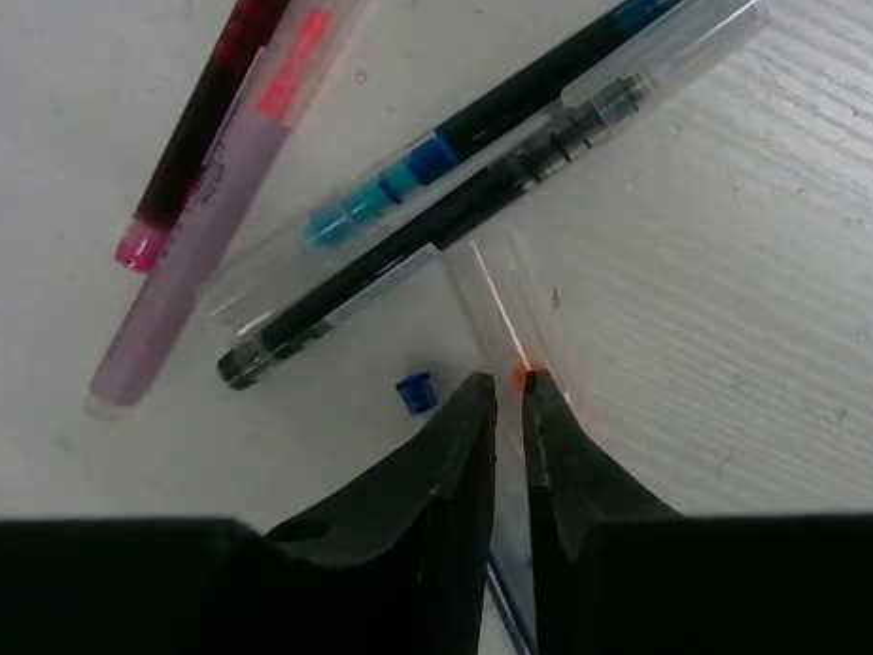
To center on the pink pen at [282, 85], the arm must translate left.
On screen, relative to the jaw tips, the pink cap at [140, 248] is higher.
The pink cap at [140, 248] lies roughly 90 millimeters from the fingertips.
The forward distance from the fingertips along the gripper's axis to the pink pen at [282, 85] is 55 millimeters.
